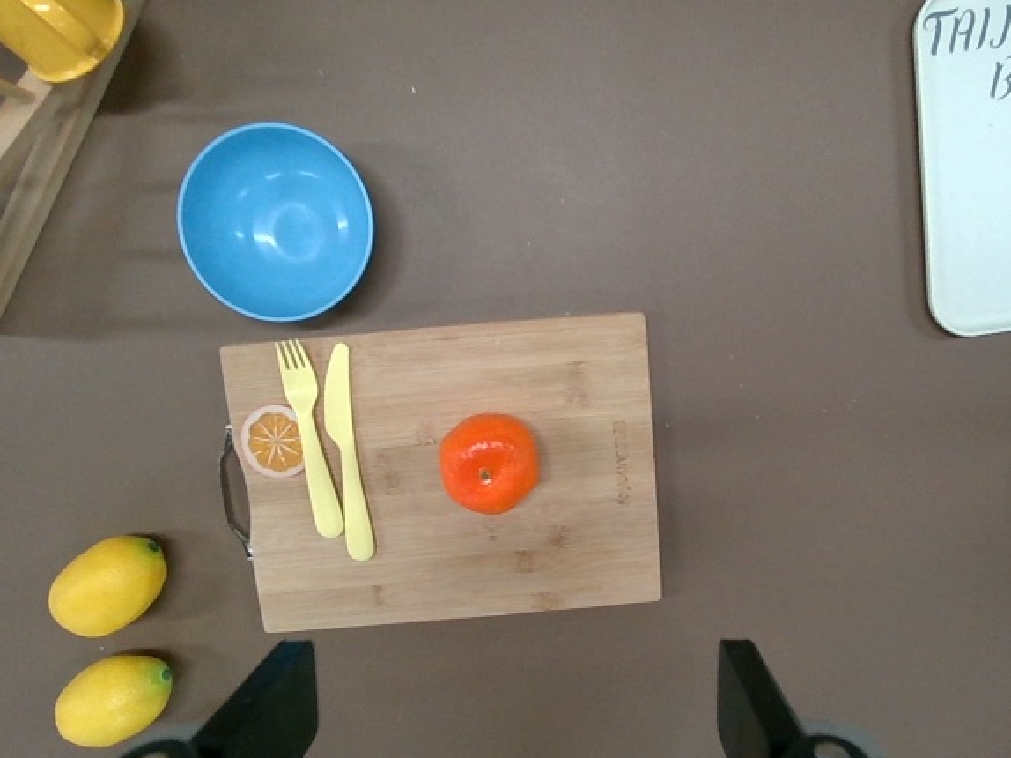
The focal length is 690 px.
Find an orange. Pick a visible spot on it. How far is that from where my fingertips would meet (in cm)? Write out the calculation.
Where the fingertips would meet: at (519, 655), depth ~ 16.4 cm
Orange: at (488, 462), depth ~ 48.6 cm
Ahead = object depth - fingertip depth = 48.6 - 16.4 = 32.2 cm
Right of the fingertips ~ -4.2 cm
Down from the fingertips ~ -1.6 cm
Distance = sqrt(ahead**2 + right**2 + down**2) = sqrt(32.2**2 + (-4.2)**2 + (-1.6)**2) = 32.5 cm
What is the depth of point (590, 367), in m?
0.533
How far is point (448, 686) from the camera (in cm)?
58.2
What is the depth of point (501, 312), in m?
0.538
